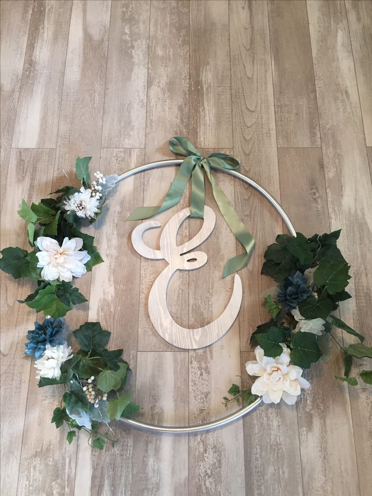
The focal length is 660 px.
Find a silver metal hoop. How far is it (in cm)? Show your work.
Location: (255, 402)
Opposite edges: (194, 431), (217, 168)
Size in the image = √((217 − 194)² + (431 − 168)²) = 264 px
Real size ≈ 70.6 cm
Distance = focal length × real size ÷ size in the image = 660 × 70.6 ÷ 264 = 176.5 cm
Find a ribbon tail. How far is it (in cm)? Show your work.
Location: (233, 227)
Opposite edges: (208, 165), (244, 266)
Size in the image = √((244 − 208)² + (266 − 165)²) = 107 px
Real size ≈ 31.1 cm
Distance = focal length × real size ÷ size in the image = 660 × 31.1 ÷ 107 = 191.8 cm
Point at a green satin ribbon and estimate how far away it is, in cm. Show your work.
Location: (199, 197)
Opposite edges: (170, 140), (246, 264)
Size in the image = √((246 − 170)² + (264 − 140)²) = 145 px
Real size ≈ 43.0 cm
Distance = focal length × real size ÷ size in the image = 660 × 43.0 ÷ 145 = 195.7 cm
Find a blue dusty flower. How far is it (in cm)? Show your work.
Location: (45, 336)
Opposite edges: (25, 353), (64, 319)
Size in the image = √((64 − 25)² + (353 − 319)²) = 52 px
Real size ≈ 14.0 cm
Distance = focal length × real size ÷ size in the image = 660 × 14.0 ÷ 52 = 177.7 cm
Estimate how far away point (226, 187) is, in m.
1.979
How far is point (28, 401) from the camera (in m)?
1.824
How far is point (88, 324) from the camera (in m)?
1.815
